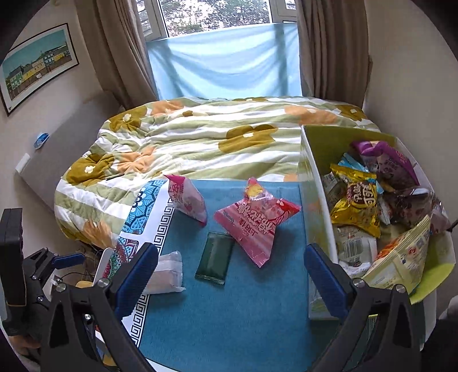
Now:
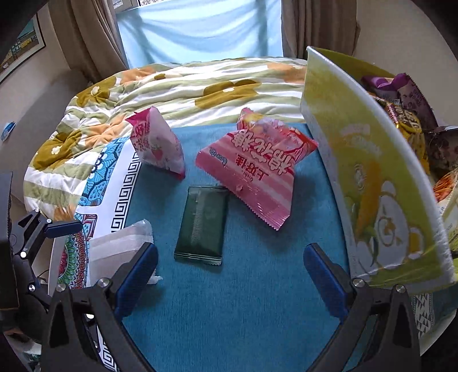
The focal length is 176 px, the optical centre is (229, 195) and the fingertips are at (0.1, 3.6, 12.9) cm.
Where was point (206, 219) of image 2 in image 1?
[218, 255]
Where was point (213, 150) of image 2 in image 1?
[225, 212]
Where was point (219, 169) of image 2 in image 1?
[228, 225]
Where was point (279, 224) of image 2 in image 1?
[261, 264]
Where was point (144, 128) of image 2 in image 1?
[179, 188]
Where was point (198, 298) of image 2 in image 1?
[207, 304]
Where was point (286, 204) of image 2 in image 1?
[267, 252]
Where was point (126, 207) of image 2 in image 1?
[163, 240]
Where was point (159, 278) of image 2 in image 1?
[184, 288]
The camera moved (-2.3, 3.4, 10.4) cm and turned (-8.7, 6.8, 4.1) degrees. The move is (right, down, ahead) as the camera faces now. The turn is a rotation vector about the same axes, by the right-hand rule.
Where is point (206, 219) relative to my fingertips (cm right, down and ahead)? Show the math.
Same point in image 1: (218, 255)
Lens distortion: too large to triangulate
Depth: about 18.6 cm
Right of the camera = (x - centre x) * depth / focal length = (206 - 229) * 18.6 / 176 = -2.4 cm
Down from the camera = (y - centre y) * depth / focal length = (219 - 195) * 18.6 / 176 = 2.5 cm
From the fingertips = (right, down, depth) - fingertips = (-2.4, 2.5, 18.6) - (0.1, 3.6, 12.9) = (-2.5, -1.1, 5.7) cm
Between the fingers? no
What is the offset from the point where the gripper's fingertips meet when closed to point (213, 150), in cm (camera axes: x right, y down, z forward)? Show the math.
Same point in image 1: (225, 212)
Lens distortion: small
Without the rotation = (225, 212) rotated by (8.7, -6.8, -4.1) degrees = (204, 186)
Parallax in y = 186 - 150 = 36 px
Pixels from centre = 186 - 195 = -9 px
Depth = (focal length * move down - pixels from centre * move ahead) / parallax = (176 * 3.4 - (-9) * 10.4) / 36 = (598.4 - (-93.6)) / 36 = 692 / 36 = 19.2 cm
Right of the camera: about -1.9 cm
Down from the camera: about -5.0 cm
From the fingertips = (right, down, depth) - fingertips = (-1.9, -5.0, 19.2) - (0.1, 3.6, 12.9) = (-2.0, -8.6, 6.3) cm
Between the fingers? no
